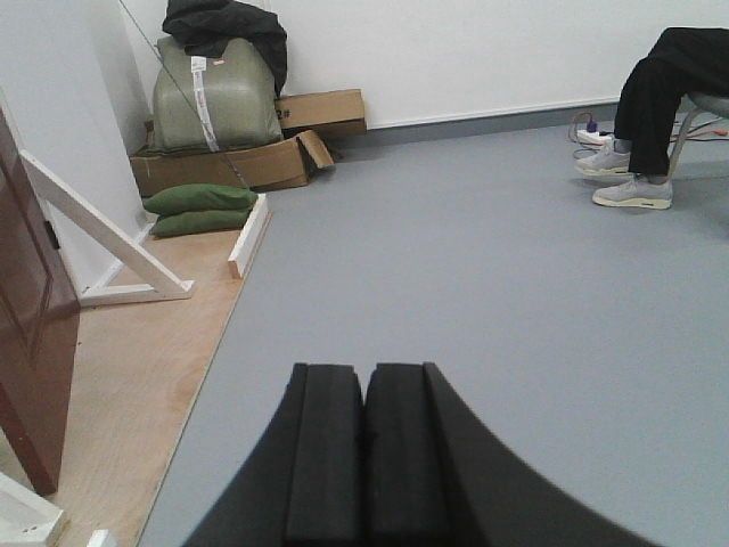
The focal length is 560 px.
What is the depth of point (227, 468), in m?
1.298
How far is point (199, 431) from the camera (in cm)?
141.9
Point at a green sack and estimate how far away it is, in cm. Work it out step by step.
Location: (175, 199)
Opposite edges: (145, 202), (255, 194)
Apparent span = sqrt((255 - 145)^2 + (202 - 194)^2) = 110 px
Actual span: about 47.5 cm
Distance = focal length * actual span / apparent span = 560 * 47.5 / 110 = 241.8 cm
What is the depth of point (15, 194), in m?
1.611
